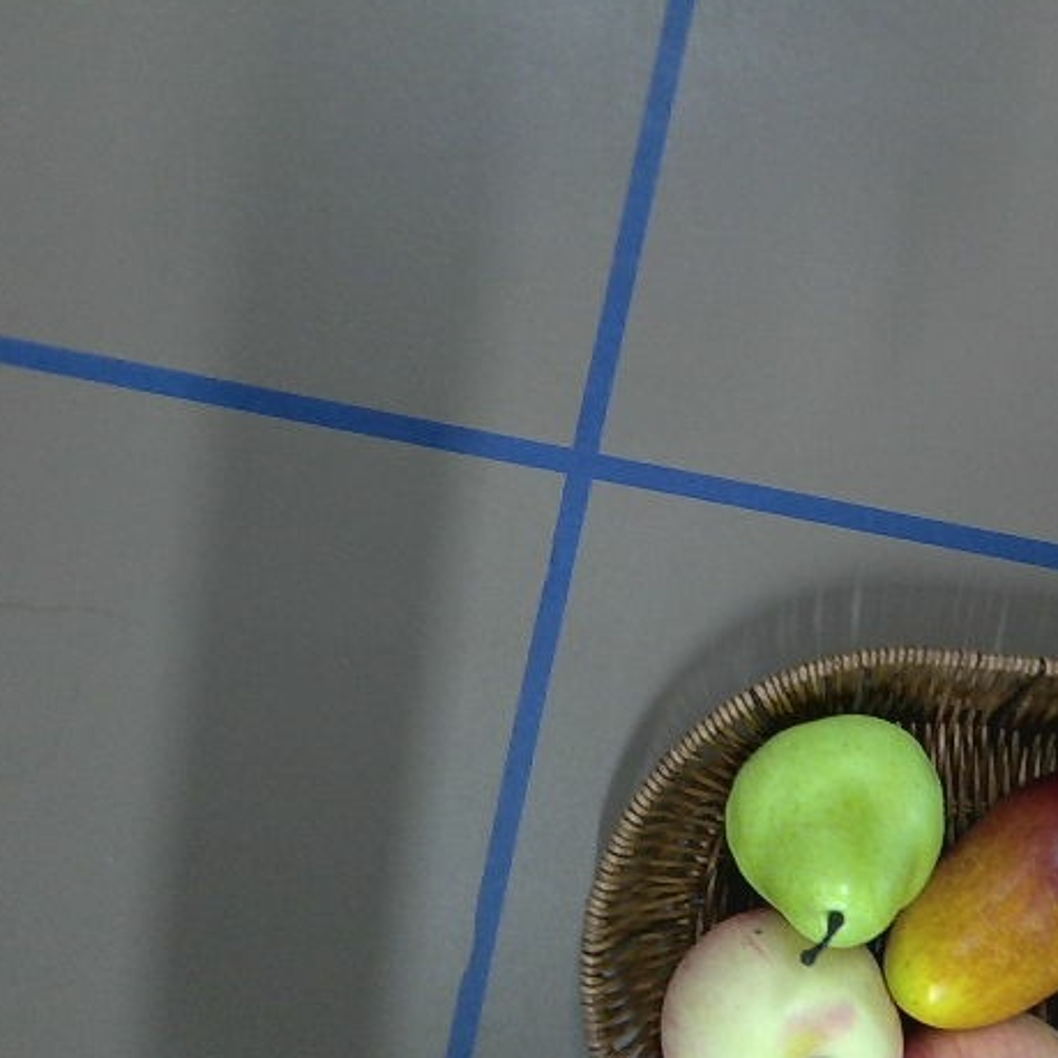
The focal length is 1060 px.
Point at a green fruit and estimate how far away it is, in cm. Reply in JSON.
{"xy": [837, 796], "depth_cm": 34.8}
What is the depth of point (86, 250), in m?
0.393
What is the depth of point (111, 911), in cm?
40.7
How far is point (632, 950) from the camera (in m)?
0.388
